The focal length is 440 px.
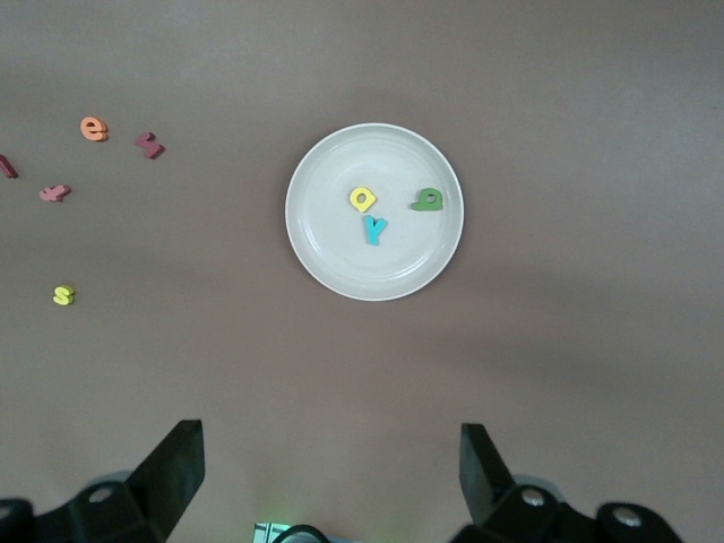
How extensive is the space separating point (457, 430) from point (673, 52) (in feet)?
1.614

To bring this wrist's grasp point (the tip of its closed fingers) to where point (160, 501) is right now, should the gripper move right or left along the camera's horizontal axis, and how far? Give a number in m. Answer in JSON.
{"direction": "left", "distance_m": 0.044}

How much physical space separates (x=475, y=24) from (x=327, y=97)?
17.1cm

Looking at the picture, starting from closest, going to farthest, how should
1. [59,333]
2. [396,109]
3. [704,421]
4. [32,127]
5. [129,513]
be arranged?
[129,513] < [396,109] < [32,127] < [704,421] < [59,333]

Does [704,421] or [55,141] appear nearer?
[55,141]

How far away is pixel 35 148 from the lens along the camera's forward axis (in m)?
0.516

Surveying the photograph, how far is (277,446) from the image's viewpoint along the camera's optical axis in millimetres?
605

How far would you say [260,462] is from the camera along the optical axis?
61.4cm

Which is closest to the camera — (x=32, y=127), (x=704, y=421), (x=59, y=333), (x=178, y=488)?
(x=178, y=488)

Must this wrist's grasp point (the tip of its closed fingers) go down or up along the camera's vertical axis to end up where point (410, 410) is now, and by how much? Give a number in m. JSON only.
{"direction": "down", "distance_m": 0.119}

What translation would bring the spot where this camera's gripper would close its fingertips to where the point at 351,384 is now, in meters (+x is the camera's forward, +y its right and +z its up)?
(0.406, -0.007, -0.084)

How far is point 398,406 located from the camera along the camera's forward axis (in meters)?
0.573

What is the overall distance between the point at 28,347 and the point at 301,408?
383 mm

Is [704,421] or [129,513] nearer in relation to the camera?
[129,513]

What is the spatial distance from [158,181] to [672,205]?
0.590 meters

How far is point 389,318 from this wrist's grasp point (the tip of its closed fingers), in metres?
0.381

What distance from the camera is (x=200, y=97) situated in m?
0.488

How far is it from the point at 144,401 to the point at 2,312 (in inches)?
8.61

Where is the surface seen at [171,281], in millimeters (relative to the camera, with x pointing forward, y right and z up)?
(552, -245, -10)

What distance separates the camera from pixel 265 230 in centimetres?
52.5

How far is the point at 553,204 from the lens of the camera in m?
0.493

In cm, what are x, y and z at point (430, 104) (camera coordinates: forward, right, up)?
(47.4, 7.1, 18.3)

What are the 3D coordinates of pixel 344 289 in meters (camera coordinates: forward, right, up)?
(0.520, -0.024, -0.019)

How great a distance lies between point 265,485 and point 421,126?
0.530 m

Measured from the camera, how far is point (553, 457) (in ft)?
1.881

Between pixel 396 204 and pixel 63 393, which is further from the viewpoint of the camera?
pixel 63 393

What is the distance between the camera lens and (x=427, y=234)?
50.7 cm
